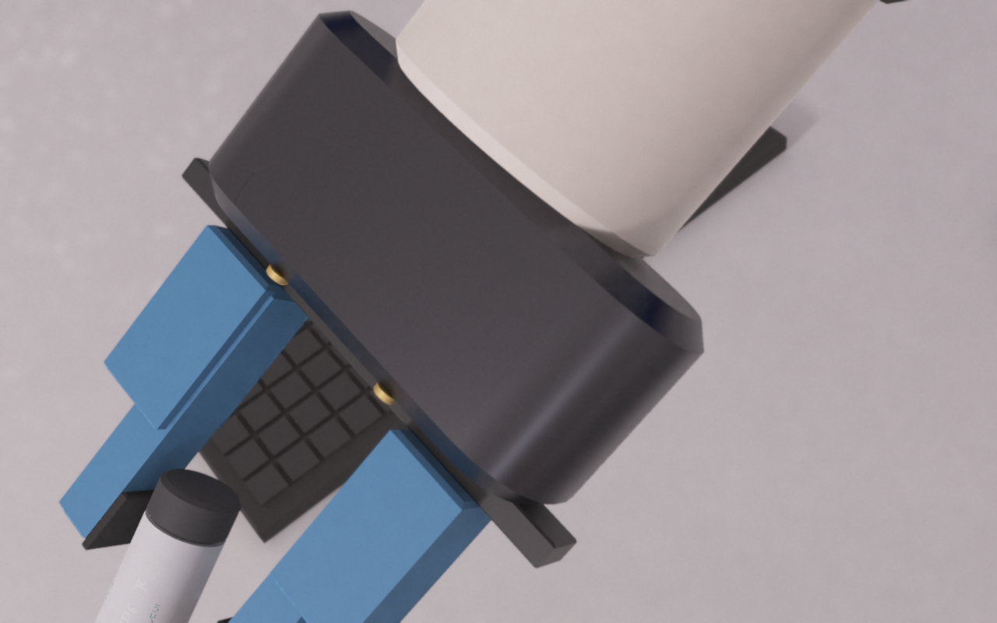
Work out how far pixel 752,163 is from pixel 132,395.
A) 1576 mm
B) 844 mm
C) 452 mm
D) 2941 mm
=> C
Quick one: depth of pixel 527,135?
A) 276 mm
B) 185 mm
=> B
Is pixel 132,395 less than 390 mm away from where the picture was taken?
A) No
B) Yes
=> B
Measure pixel 527,135 to pixel 560,261, straight line.
A) 22 mm
B) 45 mm
=> A
need distance pixel 576,23 to pixel 248,461
A) 164 mm
B) 418 mm
C) 262 mm
=> B
Which one is less deep in the scene, pixel 560,261 or pixel 248,461?
A) pixel 560,261
B) pixel 248,461
=> A
the camera and pixel 667,269 more than 1000 mm apart?
A) No
B) Yes
=> A
i need the depth for pixel 752,163
A) 622 mm
B) 333 mm
C) 1161 mm
D) 2168 mm
=> A
